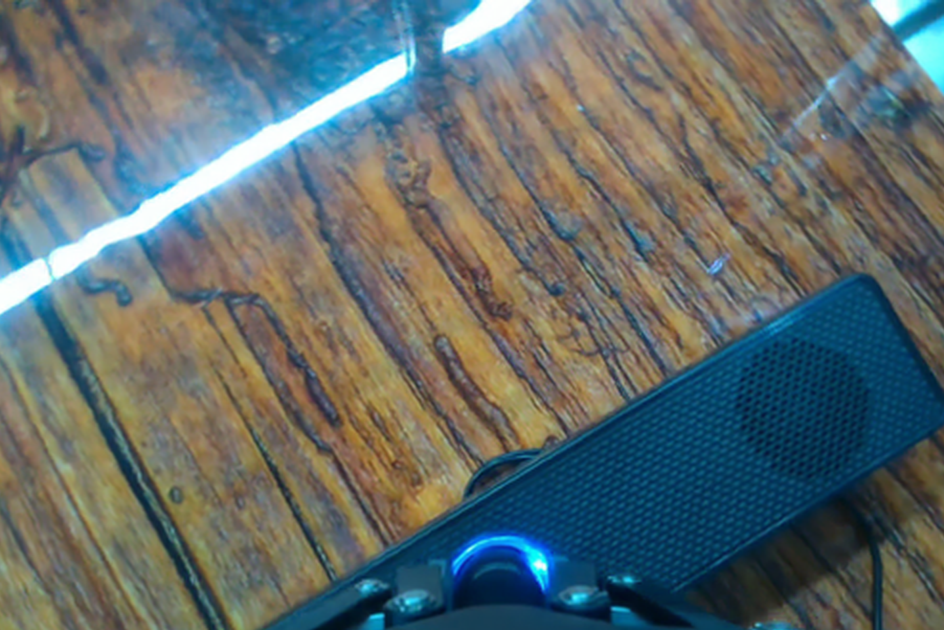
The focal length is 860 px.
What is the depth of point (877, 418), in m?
0.278
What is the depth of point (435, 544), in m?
0.259
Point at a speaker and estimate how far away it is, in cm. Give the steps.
Location: (764, 429)
Endpoints: (597, 425), (691, 583)
Apparent span = sqrt((691 - 597)^2 + (583 - 425)^2) = 184 px
Real span: about 5.6 cm
Distance from the camera = focal length * real span / apparent span = 860 * 5.6 / 184 = 26.2 cm
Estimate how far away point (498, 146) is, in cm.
35.0
